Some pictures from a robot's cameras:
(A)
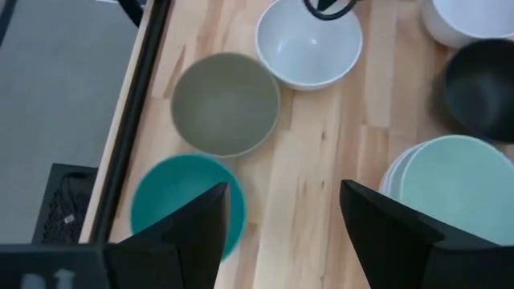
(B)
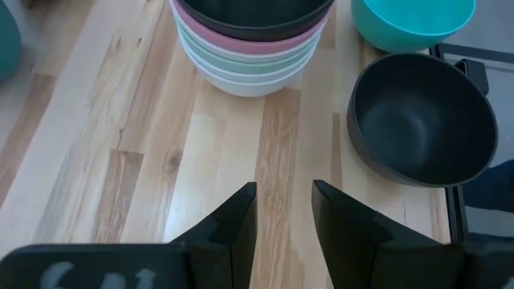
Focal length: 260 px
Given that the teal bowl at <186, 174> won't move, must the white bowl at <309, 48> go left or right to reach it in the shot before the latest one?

left

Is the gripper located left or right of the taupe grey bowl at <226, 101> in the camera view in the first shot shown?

right

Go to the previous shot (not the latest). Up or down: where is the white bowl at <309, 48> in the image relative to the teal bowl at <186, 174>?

up

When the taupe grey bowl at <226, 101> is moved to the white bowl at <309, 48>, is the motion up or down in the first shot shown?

up

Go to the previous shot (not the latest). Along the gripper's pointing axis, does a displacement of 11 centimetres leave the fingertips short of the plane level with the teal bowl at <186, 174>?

yes

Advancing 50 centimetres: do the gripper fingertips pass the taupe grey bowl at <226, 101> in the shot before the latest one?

yes

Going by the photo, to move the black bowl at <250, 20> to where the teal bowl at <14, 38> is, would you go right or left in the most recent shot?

left

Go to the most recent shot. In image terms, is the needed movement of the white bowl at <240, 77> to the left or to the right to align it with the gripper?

right

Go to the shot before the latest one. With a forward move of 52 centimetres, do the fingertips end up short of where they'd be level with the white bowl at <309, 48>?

no

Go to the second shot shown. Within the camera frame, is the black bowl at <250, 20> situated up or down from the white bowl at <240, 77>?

up

